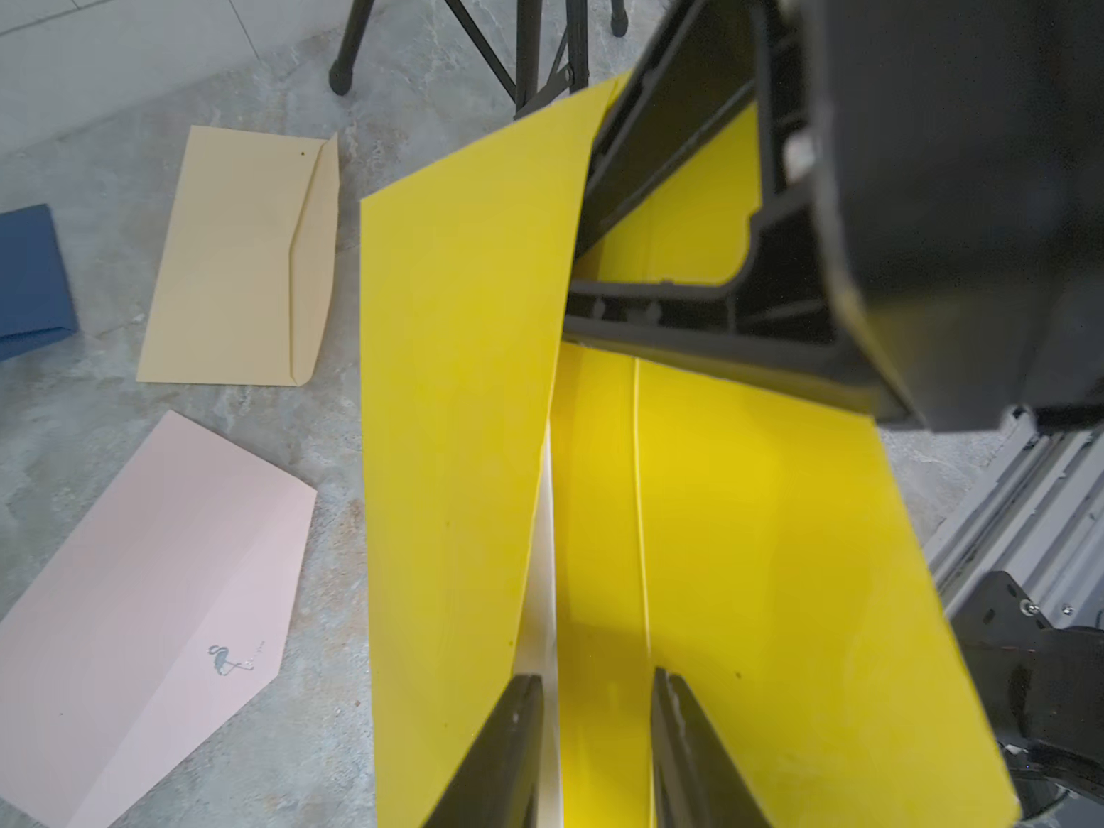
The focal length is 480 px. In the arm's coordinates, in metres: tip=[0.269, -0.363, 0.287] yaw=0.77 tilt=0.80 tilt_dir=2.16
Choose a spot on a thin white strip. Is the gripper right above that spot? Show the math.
Thin white strip: at (547, 552)
Spot straight below the gripper: (590, 684)
Offset right in the image ≈ -0.011 m
Offset up in the image ≈ 0.026 m
Image right, in the arm's axes = (cos(yaw), sin(yaw)) = (cos(0.77), sin(0.77)) = (0.718, 0.696)
Image up, in the arm's axes = (-sin(yaw), cos(yaw)) = (-0.696, 0.718)
Move = offset right × image right + offset up × image up = -0.011 × (0.718, 0.696) + 0.026 × (-0.696, 0.718) = (-0.026, 0.011) m
New position = tip + move = (0.269, -0.363) + (-0.026, 0.011) = (0.243, -0.352) m
Distance to move = √((-0.026)² + 0.011²) = 0.028 m
Lined up (within 0.02 m)? 0.028 ≥ 0.02, so no
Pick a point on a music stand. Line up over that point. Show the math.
Music stand: at (529, 50)
Spot straight below the gripper: (590, 684)
Offset right in the image ≈ -0.024 m
Offset up in the image ≈ 0.393 m
Image right, in the arm's axes = (cos(yaw), sin(yaw)) = (cos(0.77), sin(0.77)) = (0.718, 0.696)
Image up, in the arm's axes = (-sin(yaw), cos(yaw)) = (-0.696, 0.718)
Move = offset right × image right + offset up × image up = -0.024 × (0.718, 0.696) + 0.393 × (-0.696, 0.718) = (-0.291, 0.265) m
New position = tip + move = (0.269, -0.363) + (-0.291, 0.265) = (-0.022, -0.098) m
Distance to move = √((-0.291)² + 0.265²) = 0.394 m
Lined up to begin with (within 0.02 m)? 0.394 ≥ 0.02, so no
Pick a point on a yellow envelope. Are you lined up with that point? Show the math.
Yellow envelope: at (786, 566)
Spot straight below the gripper: (590, 684)
Offset right in the image ≈ 0.033 m
Offset up in the image ≈ 0.022 m
Image right, in the arm's axes = (cos(yaw), sin(yaw)) = (cos(0.77), sin(0.77)) = (0.718, 0.696)
Image up, in the arm's axes = (-sin(yaw), cos(yaw)) = (-0.696, 0.718)
Move = offset right × image right + offset up × image up = 0.033 × (0.718, 0.696) + 0.022 × (-0.696, 0.718) = (0.008, 0.039) m
New position = tip + move = (0.269, -0.363) + (0.008, 0.039) = (0.277, -0.324) m
Distance to move = √(0.008² + 0.039²) = 0.040 m
Lined up (within 0.02 m)? 0.040 ≥ 0.02, so no
